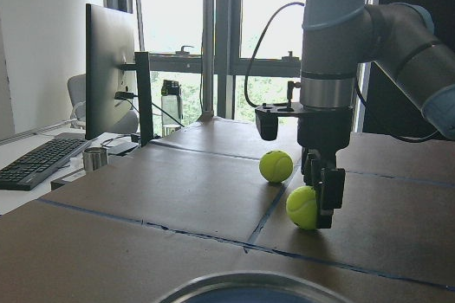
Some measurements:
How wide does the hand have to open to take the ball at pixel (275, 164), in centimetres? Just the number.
6.5
